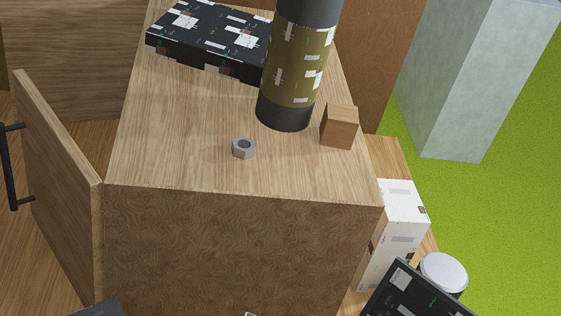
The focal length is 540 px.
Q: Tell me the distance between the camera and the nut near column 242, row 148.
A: 63.6 centimetres
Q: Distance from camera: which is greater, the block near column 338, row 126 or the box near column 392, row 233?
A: the box
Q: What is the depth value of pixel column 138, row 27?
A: 96.3 centimetres
